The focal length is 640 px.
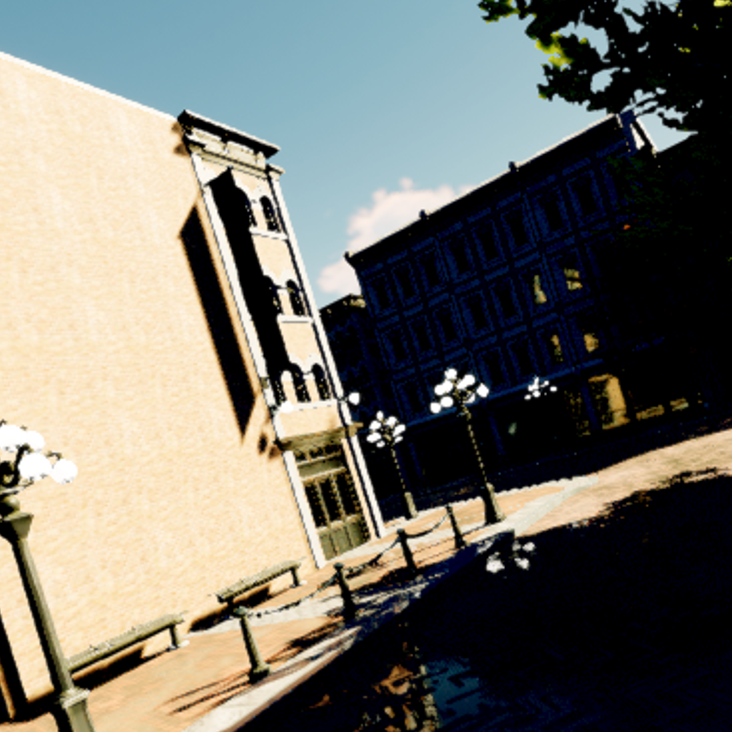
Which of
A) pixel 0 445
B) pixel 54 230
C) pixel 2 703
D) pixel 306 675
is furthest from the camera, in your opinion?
pixel 54 230

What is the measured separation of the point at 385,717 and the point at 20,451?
408cm

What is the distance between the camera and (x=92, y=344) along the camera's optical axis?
42.3ft

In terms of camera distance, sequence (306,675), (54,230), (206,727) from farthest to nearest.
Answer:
(54,230) → (306,675) → (206,727)

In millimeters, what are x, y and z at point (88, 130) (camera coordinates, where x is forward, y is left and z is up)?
(14846, 5871, 4865)

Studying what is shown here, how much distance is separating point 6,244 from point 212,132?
761 centimetres

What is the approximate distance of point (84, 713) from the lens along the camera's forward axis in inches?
226

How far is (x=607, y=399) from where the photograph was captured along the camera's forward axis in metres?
29.6

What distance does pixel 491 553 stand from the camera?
11.3m

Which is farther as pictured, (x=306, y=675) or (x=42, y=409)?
(x=42, y=409)

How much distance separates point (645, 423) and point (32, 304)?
2536 cm

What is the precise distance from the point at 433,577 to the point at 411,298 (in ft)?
85.0

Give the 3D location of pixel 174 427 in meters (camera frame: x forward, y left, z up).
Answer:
(13.70, 4.04, -1.39)

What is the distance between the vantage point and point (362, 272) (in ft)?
121

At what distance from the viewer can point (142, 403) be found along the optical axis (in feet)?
43.6

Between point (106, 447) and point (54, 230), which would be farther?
point (54, 230)

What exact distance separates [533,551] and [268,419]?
26.0 ft

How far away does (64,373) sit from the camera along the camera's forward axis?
12181 mm

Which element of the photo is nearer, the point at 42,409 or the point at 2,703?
the point at 2,703

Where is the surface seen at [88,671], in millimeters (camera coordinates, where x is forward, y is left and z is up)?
(10376, 4678, -5175)

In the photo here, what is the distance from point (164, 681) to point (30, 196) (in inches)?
370

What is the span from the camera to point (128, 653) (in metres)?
11.0

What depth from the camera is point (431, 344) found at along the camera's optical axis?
113 ft
